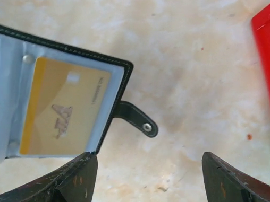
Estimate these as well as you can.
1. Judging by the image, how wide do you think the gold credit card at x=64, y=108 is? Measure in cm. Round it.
5 centimetres.
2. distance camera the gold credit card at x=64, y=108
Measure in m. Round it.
0.18 metres.
